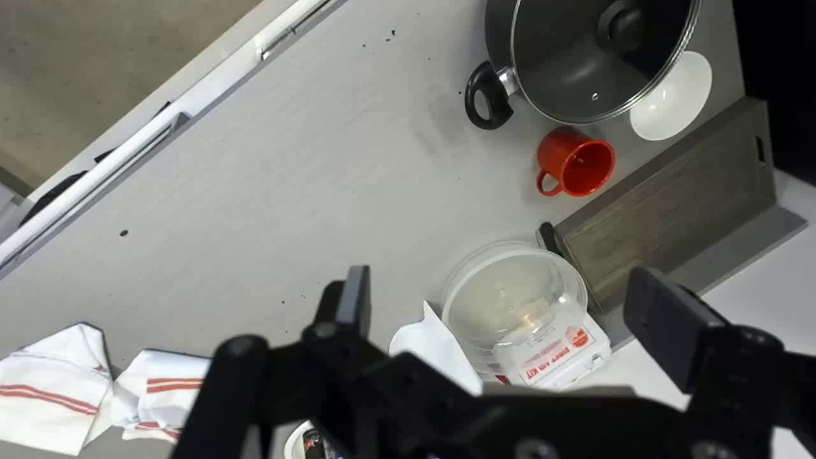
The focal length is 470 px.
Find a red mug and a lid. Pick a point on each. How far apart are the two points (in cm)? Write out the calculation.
Red mug: pixel (576, 157), depth ≈ 76.3 cm
Lid: pixel (579, 43), depth ≈ 64.6 cm
Gap across the image ≈ 14.3 cm
Depth gap = 76.3 - 64.6 = 11.7 cm
Total distance = √(gap across the image² + depth gap²) = √(14.3² + 11.7²) = 18.5 cm
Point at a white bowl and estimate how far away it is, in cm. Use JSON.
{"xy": [667, 110], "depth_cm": 74.7}
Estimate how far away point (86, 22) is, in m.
1.26
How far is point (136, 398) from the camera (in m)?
0.76
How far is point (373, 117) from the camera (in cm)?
65.0
